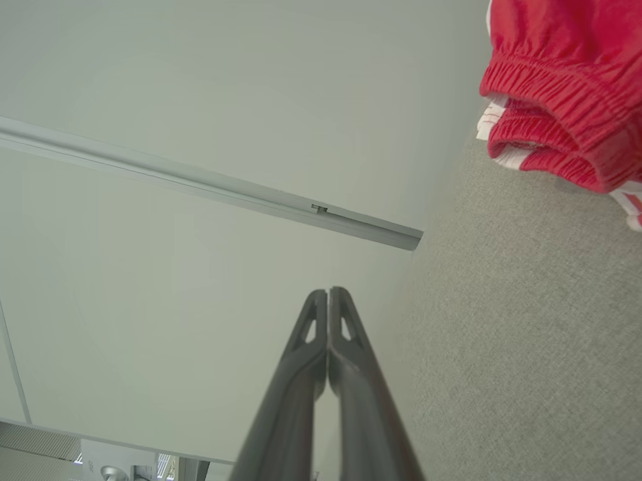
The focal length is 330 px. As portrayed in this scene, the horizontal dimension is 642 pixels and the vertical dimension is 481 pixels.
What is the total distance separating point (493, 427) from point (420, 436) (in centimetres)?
10.1

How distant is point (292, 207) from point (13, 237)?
0.69 metres

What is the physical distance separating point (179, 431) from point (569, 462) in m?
1.23

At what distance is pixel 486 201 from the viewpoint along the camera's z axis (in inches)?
11.85

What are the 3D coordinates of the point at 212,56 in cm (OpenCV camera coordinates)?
(-20.1, -33.8, 63.2)

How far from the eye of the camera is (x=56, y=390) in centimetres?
101.1

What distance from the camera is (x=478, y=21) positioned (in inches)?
23.29

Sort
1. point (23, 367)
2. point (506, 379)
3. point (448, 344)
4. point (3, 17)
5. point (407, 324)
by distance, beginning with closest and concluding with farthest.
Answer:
point (506, 379)
point (448, 344)
point (407, 324)
point (3, 17)
point (23, 367)

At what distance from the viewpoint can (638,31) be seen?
0.12 metres

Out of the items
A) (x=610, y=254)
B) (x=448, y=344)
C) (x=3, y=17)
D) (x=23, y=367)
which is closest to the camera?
(x=610, y=254)

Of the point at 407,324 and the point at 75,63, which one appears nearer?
the point at 407,324

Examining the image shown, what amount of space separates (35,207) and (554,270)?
3.244ft

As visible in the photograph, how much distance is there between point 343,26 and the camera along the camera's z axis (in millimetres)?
609

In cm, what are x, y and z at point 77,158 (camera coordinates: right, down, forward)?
(-52.1, -17.6, 71.5)

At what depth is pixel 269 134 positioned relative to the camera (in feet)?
2.25

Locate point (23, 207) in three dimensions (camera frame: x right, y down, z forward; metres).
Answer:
(-0.697, -0.077, 0.767)

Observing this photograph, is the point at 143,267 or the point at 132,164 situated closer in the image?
the point at 132,164

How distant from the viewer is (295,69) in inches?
25.13

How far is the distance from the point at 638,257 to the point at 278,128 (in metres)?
0.62

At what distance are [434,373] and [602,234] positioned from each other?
0.594ft

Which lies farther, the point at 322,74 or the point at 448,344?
the point at 322,74

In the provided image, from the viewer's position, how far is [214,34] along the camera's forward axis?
618 millimetres

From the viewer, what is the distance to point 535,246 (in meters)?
0.22
